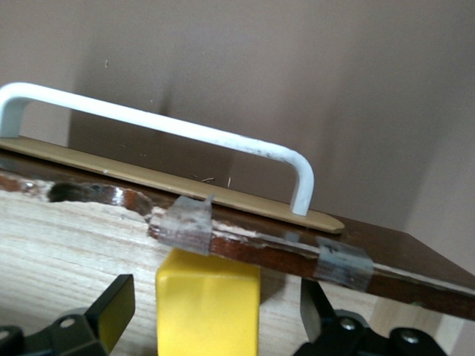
Determine the left-right offset of the white handle at 15,94 from the fingertips. Round it.
Answer:
10 centimeters left
How much do I need to move up or down, in my own frame, to center the gripper on the white handle at 15,94? Round it.
Answer:
10 centimeters up
Are my finger tips less than 5.9 centimeters off from the yellow block at 208,296? True or false?
Answer:
true
